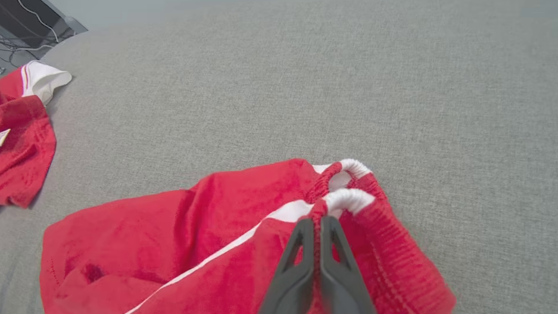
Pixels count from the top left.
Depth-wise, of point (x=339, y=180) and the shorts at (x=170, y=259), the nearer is point (x=339, y=180).
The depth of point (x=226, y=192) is 0.21m.
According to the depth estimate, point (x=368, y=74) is 0.24m from the camera.
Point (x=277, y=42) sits 0.30m from the camera.
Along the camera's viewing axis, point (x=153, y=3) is 0.77m out.
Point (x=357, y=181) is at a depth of 0.16m.
